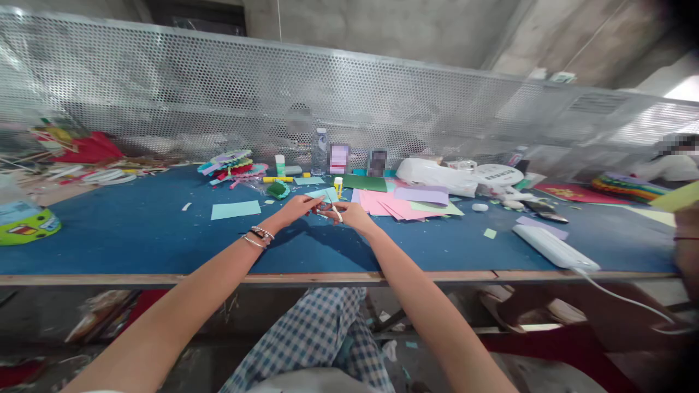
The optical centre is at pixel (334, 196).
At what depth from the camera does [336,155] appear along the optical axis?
72.4 cm

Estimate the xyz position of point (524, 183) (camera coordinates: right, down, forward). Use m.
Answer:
(0.815, -0.072, 0.735)

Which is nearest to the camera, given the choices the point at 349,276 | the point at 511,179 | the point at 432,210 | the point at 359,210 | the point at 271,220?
the point at 349,276

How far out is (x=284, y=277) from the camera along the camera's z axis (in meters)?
0.288

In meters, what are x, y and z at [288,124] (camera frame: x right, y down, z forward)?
(-0.193, -0.392, 0.703)

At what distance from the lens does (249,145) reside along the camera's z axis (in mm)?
810

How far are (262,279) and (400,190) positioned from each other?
0.536 meters

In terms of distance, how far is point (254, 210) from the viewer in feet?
1.486

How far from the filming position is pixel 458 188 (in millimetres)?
606

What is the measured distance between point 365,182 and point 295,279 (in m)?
0.524

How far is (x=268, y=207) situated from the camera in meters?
0.473

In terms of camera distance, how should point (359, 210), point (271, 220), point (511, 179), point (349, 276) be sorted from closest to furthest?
point (349, 276), point (271, 220), point (359, 210), point (511, 179)

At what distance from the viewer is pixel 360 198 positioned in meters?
0.562

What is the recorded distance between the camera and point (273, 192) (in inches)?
20.71

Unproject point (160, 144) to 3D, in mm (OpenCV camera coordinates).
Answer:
(-838, -329, 821)

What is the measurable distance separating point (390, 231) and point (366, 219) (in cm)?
11.4

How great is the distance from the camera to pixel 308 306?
1.423 ft

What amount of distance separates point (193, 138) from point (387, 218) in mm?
995

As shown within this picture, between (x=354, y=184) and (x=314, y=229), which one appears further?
(x=354, y=184)

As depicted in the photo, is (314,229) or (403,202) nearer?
(314,229)

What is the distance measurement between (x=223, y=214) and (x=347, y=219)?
31.0cm

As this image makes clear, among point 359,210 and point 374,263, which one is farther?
point 359,210

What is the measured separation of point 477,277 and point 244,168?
0.755 m
